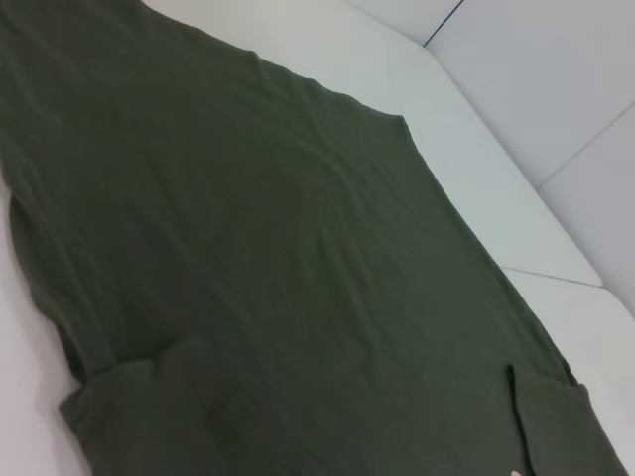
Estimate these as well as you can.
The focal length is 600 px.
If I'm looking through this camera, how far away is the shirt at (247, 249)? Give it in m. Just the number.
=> 0.424
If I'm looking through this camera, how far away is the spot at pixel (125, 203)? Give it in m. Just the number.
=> 0.380
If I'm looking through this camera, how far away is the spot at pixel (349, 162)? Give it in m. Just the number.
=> 0.628
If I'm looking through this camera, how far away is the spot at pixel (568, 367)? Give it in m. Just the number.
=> 0.587
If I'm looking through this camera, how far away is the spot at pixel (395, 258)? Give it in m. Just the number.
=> 0.549
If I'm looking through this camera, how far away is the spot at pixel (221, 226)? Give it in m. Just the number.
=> 0.424
